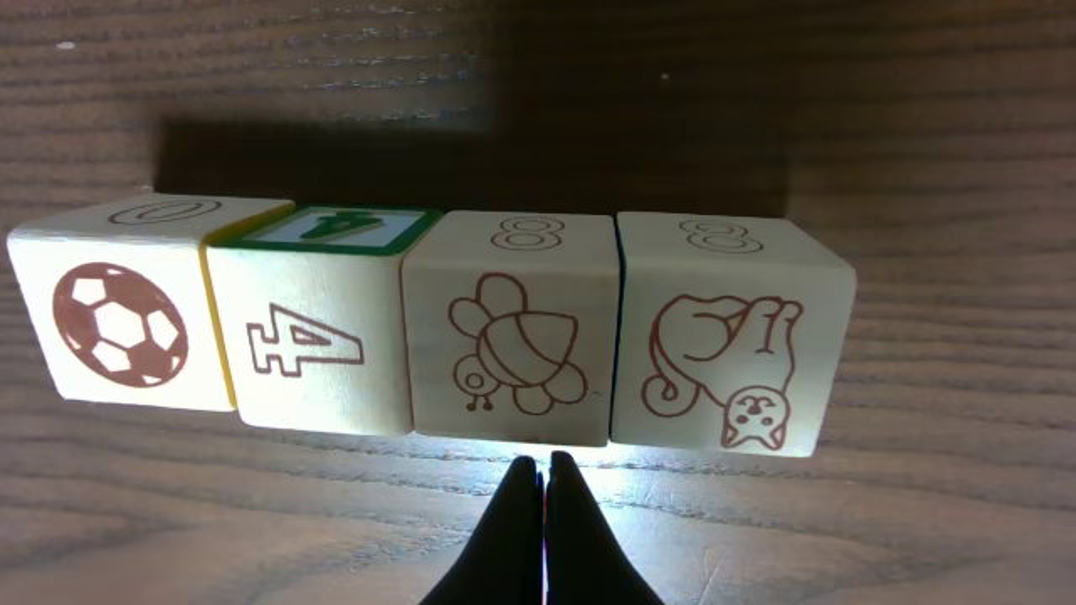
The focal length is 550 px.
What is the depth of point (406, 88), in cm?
9.4
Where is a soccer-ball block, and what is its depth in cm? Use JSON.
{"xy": [121, 328], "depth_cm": 8.2}
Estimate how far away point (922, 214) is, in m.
0.094
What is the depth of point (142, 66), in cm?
9.6
